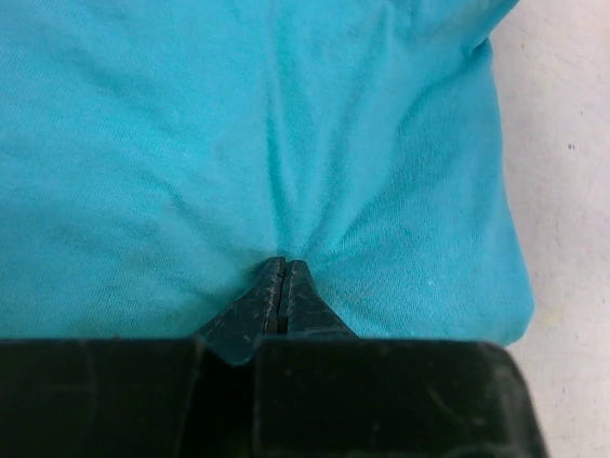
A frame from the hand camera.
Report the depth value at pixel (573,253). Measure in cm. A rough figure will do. 26
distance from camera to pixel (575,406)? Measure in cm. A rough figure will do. 26
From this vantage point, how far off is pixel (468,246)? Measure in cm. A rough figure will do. 18
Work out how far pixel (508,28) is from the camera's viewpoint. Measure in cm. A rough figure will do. 24
